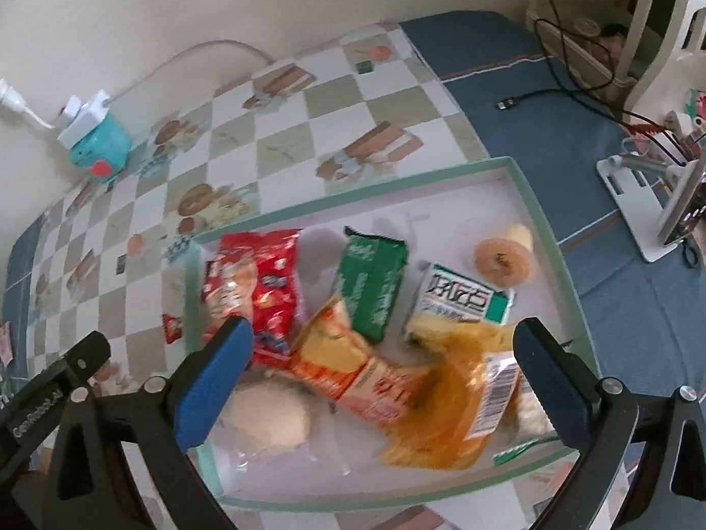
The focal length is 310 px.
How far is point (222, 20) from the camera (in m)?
0.321
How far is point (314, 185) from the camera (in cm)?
28.9
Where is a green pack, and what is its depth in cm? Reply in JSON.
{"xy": [372, 280], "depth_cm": 21.3}
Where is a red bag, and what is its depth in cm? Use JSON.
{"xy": [262, 284], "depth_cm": 17.9}
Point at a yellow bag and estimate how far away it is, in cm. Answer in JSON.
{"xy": [452, 398], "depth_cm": 14.3}
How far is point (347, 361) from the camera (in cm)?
16.3
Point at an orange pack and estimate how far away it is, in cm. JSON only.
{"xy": [344, 356], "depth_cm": 16.4}
